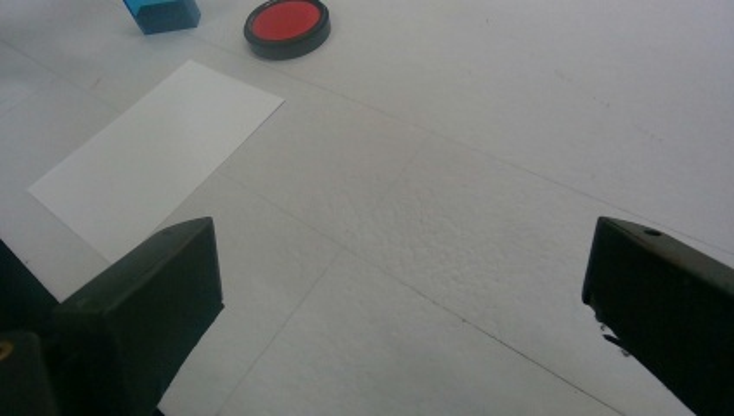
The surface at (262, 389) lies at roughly 0.165 m from the camera.
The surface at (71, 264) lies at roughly 0.212 m from the camera.
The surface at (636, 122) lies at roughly 0.217 m from the camera.
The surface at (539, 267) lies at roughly 0.178 m from the camera.
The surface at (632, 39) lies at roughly 0.254 m from the camera.
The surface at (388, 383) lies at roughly 0.160 m from the camera.
